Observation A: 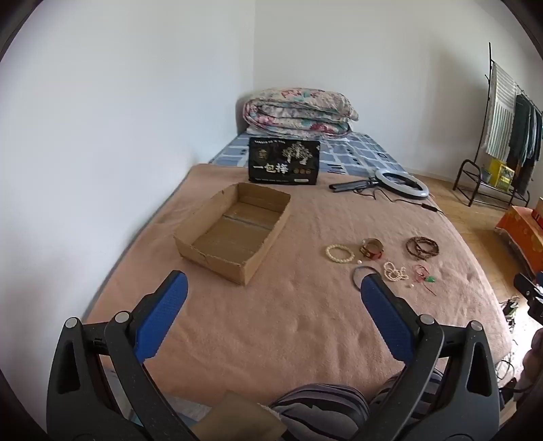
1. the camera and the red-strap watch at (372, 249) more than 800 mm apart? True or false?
false
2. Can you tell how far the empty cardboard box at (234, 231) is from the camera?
481 mm
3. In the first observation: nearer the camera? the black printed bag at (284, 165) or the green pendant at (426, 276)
the green pendant
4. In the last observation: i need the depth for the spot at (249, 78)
1357 mm
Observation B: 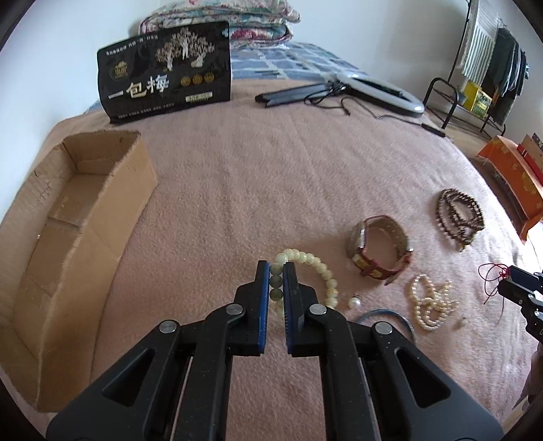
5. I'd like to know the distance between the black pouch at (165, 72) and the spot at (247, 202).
271 mm
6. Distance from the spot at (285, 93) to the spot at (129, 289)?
357 mm
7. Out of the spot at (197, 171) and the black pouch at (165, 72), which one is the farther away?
the black pouch at (165, 72)
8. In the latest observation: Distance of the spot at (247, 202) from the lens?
194 mm
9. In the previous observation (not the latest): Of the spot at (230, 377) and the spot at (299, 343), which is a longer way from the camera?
the spot at (299, 343)
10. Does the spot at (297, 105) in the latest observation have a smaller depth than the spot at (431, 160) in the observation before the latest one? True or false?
true
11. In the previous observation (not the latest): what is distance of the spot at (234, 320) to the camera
307 mm
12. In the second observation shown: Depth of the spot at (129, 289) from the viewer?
136 mm
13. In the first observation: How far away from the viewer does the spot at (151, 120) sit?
462 mm
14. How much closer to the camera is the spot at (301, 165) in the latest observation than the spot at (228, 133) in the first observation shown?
897 mm
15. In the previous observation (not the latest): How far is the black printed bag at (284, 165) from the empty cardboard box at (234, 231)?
299 mm
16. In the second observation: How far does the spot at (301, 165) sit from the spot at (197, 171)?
113 mm
